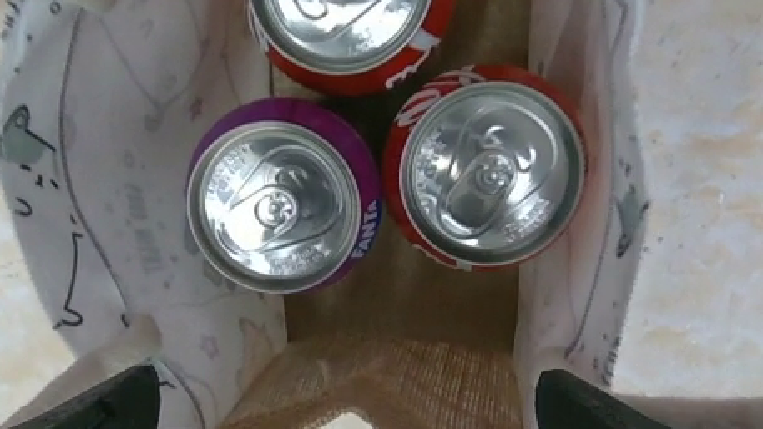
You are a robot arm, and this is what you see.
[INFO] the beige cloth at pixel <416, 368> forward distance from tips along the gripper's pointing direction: 60 millimeters
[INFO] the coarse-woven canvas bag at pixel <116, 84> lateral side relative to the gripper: left
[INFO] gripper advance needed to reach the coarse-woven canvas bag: 111 millimeters
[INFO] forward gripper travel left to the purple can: 75 millimeters
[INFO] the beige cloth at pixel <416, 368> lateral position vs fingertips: right by 24 millimeters
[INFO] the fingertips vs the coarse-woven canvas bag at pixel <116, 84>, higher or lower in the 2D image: lower
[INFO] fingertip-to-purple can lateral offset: left by 20 millimeters
